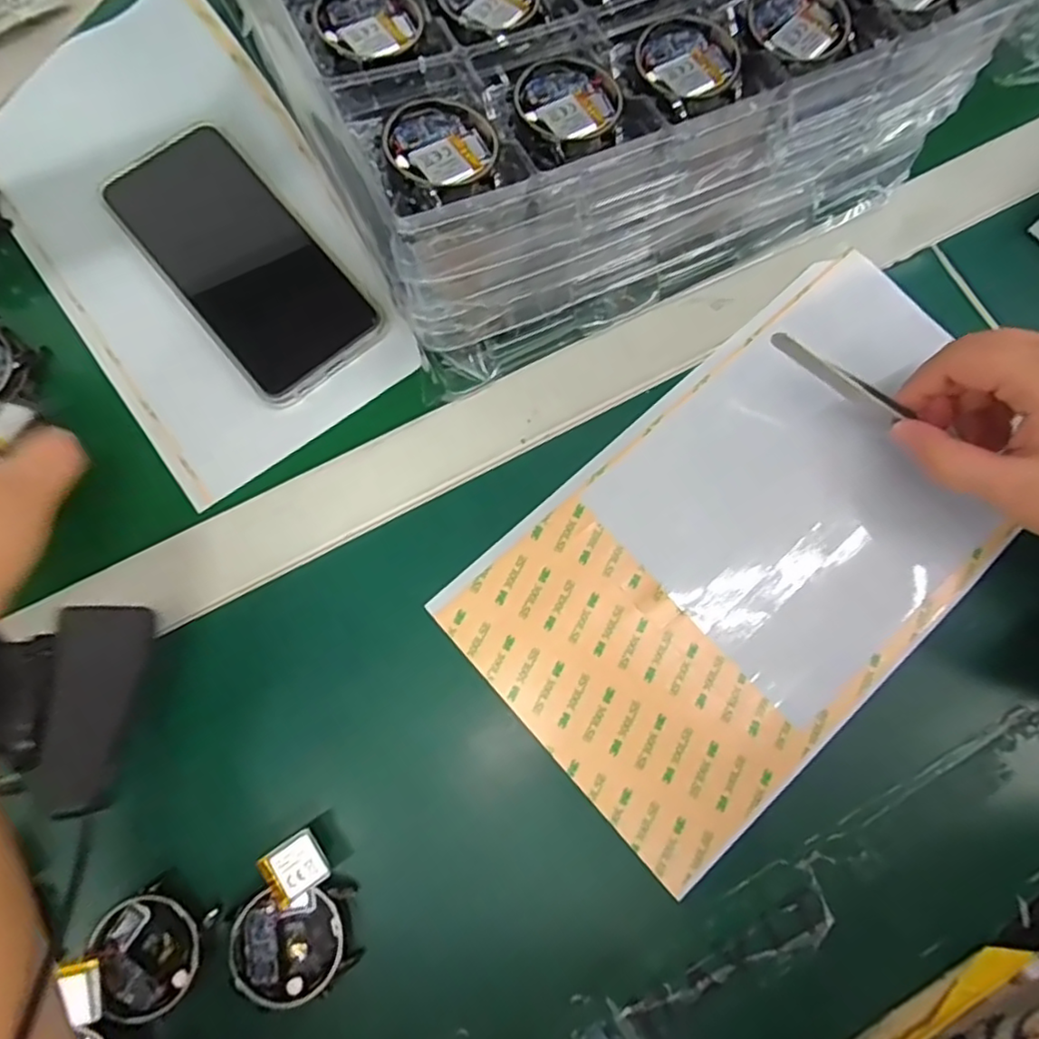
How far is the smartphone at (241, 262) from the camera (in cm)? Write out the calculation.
Opposite edges: (152, 155), (328, 364)
Physical size parallel to the image plane ≈ 14.7 cm
Size in the image = sqrt((328 - 152)^2 + (364 - 155)^2) = 273 px
Focal length ≈ 640 px
Distance from the camera = focal length * physical size / size in the image = 640 * 14.7 / 273 = 34.5 cm
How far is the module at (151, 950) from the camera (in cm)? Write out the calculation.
Opposite edges: (146, 891), (145, 1025)
Physical size parallel to the image plane ≈ 5.4 cm
Size in the image = sqrt((146 - 145)^2 + (1025 - 891)^2) = 134 px
Distance from the camera = focal length * physical size / size in the image = 640 * 5.4 / 134 = 25.8 cm
